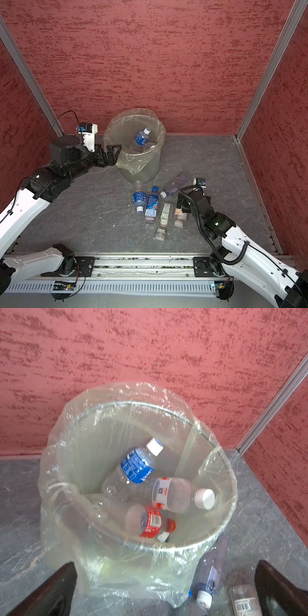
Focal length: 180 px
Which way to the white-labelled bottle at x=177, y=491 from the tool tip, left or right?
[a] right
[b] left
a
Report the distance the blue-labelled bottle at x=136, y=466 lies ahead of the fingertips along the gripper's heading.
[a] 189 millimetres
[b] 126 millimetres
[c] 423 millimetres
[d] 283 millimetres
d
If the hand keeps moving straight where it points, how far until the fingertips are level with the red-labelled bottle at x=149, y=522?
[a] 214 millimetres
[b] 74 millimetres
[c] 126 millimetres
a
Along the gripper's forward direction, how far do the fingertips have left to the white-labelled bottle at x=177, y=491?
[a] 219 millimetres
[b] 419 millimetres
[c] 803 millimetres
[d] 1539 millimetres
a
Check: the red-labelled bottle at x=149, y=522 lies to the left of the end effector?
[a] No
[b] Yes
b
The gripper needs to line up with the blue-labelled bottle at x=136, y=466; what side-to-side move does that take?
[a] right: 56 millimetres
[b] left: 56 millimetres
b
